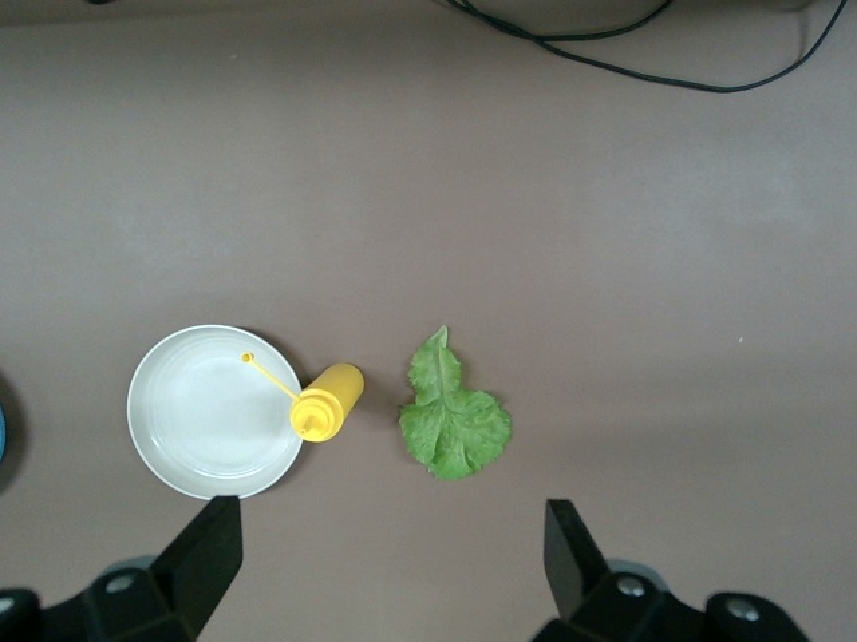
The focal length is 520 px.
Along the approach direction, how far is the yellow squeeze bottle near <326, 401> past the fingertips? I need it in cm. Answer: 27.6 cm
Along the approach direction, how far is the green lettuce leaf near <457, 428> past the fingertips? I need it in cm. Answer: 40.3 cm
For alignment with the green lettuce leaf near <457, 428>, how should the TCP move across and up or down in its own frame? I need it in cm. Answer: 4.3 cm right, 10.5 cm down
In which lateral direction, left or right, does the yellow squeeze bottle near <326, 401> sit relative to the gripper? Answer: left
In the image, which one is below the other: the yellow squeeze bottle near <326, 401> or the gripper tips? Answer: the gripper tips
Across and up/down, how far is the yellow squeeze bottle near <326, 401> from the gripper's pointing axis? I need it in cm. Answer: 7.7 cm left, 4.0 cm down
